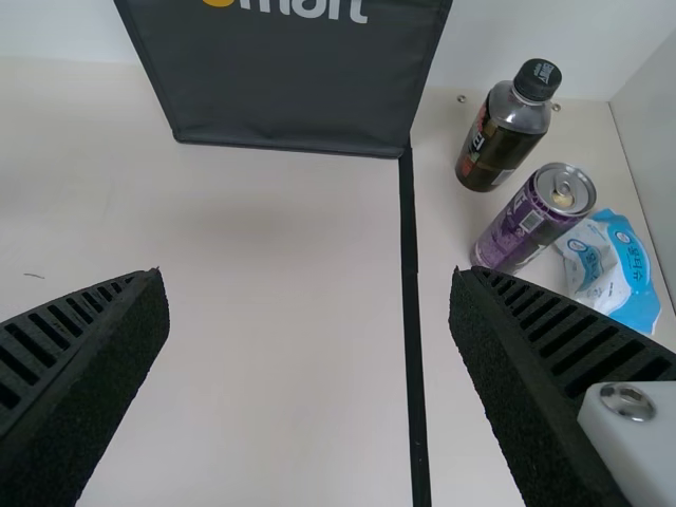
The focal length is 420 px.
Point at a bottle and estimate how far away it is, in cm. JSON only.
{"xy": [507, 132], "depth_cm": 42.9}
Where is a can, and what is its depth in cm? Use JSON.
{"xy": [533, 216], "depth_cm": 36.1}
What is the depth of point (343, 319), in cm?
44.7
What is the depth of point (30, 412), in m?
0.065
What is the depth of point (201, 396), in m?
0.403
